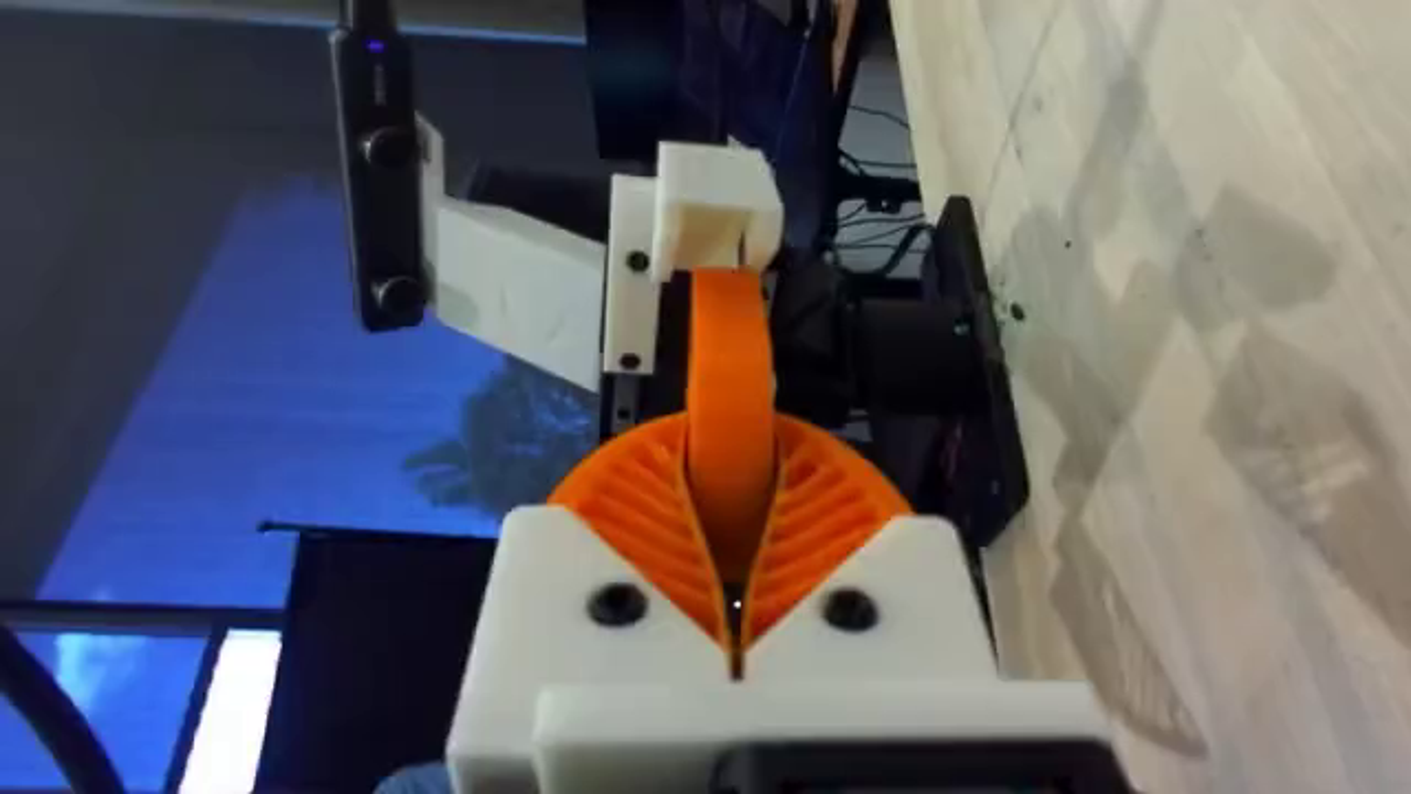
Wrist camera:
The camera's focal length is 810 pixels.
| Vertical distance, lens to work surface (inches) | 6.5 |
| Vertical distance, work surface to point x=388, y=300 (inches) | 11.4 |
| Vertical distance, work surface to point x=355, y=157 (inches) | 11.6 |
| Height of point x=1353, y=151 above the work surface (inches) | 0.0 |
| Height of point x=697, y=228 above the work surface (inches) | 6.5 |
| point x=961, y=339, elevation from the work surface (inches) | 0.8 |
